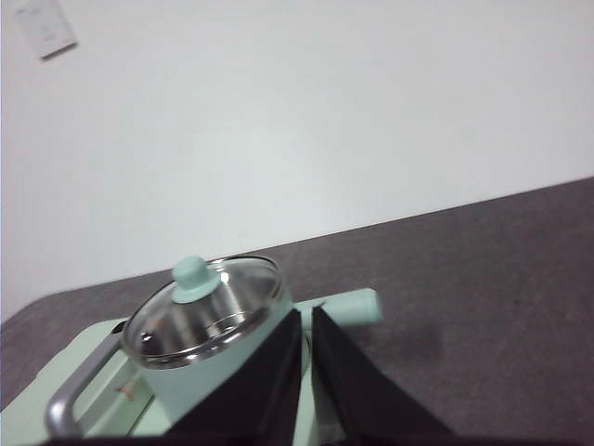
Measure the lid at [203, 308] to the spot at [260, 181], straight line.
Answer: 17.3 inches
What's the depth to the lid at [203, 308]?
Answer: 15.2 inches
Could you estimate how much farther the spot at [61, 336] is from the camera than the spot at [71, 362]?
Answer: 11.0 inches
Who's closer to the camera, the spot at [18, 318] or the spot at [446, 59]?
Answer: the spot at [446, 59]
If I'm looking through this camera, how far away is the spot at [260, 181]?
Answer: 31.4 inches
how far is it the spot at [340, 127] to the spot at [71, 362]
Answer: 20.7 inches
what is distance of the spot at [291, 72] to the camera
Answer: 27.6 inches
